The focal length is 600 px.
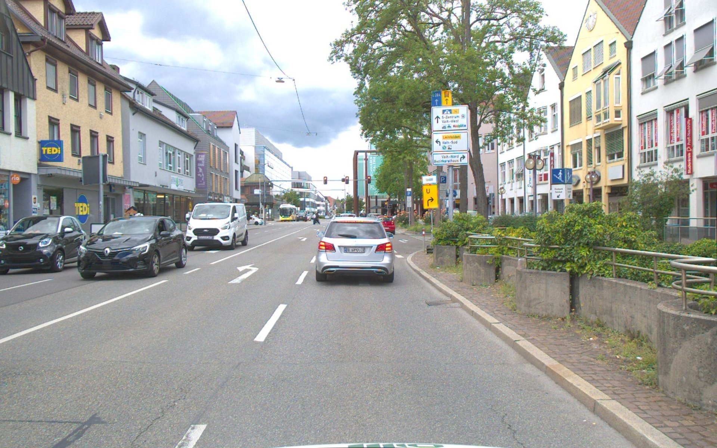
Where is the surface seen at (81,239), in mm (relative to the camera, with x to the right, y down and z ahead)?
(-8406, 537, 17926)

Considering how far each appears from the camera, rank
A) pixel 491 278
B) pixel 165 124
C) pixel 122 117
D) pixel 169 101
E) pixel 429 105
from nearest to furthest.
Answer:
pixel 491 278 < pixel 429 105 < pixel 122 117 < pixel 165 124 < pixel 169 101

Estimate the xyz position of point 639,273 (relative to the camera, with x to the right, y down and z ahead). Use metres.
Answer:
(3.55, 0.65, 7.77)

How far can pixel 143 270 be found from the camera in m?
14.5

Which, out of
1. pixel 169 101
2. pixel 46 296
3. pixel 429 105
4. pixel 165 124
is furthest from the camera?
pixel 169 101

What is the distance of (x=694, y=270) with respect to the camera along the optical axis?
485 centimetres

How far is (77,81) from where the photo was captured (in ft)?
101

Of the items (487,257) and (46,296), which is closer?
(46,296)

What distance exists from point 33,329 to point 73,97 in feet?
85.0

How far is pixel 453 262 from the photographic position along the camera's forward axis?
16890 millimetres

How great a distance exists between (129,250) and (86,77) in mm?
21279

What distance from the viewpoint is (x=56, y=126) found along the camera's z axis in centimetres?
2869

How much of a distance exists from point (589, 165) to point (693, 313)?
42.9m

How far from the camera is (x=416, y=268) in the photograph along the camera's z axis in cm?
1726

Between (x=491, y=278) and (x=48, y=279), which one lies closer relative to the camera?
(x=491, y=278)

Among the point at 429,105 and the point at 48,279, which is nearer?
the point at 48,279

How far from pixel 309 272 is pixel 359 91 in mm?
17322

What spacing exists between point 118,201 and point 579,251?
1316 inches

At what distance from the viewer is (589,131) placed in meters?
44.8

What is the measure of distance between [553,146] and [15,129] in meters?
41.2

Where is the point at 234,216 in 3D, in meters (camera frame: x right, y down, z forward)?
(-5.63, -0.15, 26.19)

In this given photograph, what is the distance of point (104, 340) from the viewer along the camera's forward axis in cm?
713

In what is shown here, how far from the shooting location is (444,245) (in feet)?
56.5
